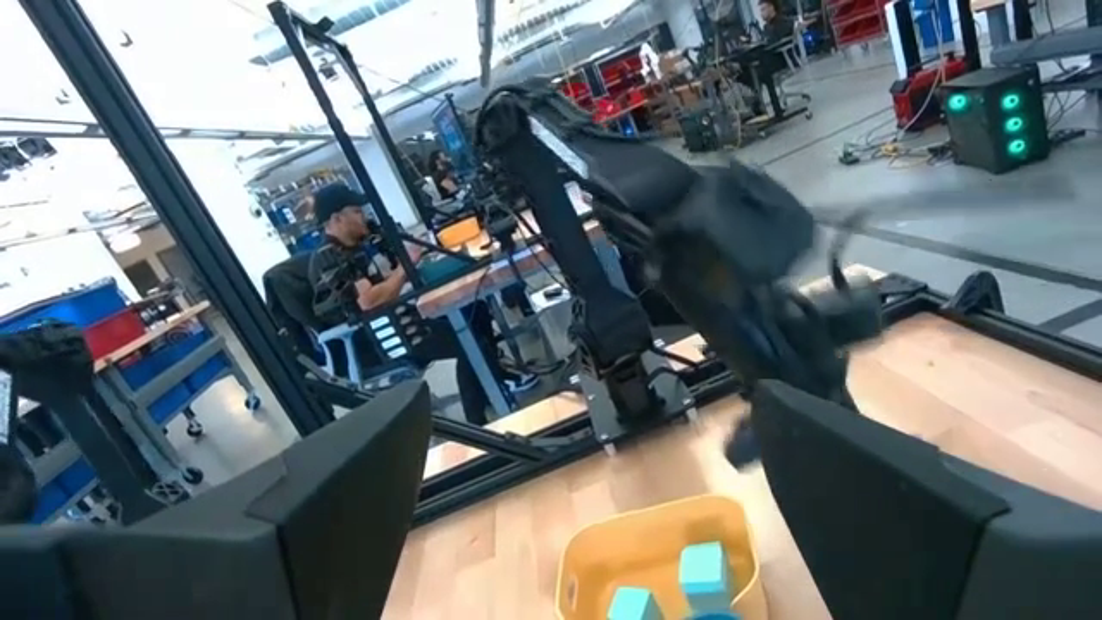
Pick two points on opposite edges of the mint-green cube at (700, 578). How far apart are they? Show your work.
Actual size ≈ 3.7 cm
Endpoints: (679, 581), (730, 574)
Apparent size = sqrt((730 - 679)^2 + (581 - 574)^2) = 51 px
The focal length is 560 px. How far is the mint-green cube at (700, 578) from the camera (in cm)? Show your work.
Distance = focal length * actual size / apparent size = 560 * 3.7 / 51 = 40.6 cm
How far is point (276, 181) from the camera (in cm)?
444.8
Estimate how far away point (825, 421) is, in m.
0.086
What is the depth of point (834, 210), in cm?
334.2
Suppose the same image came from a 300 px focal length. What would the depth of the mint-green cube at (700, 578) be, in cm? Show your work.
Distance = focal length * actual size / apparent size = 300 * 3.7 / 51 = 21.8 cm
